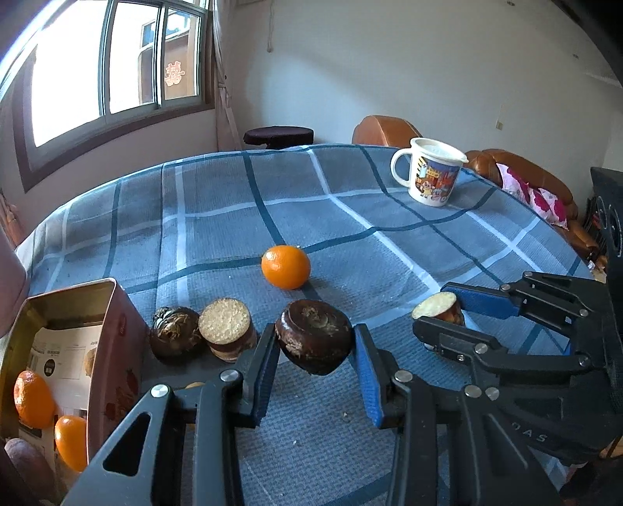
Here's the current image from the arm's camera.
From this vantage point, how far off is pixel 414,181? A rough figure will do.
35 centimetres
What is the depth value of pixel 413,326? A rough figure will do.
13 centimetres
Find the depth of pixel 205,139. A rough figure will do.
176 centimetres
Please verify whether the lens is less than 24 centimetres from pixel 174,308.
yes
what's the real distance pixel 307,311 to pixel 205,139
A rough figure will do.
224 centimetres
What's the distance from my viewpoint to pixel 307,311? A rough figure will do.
11 centimetres
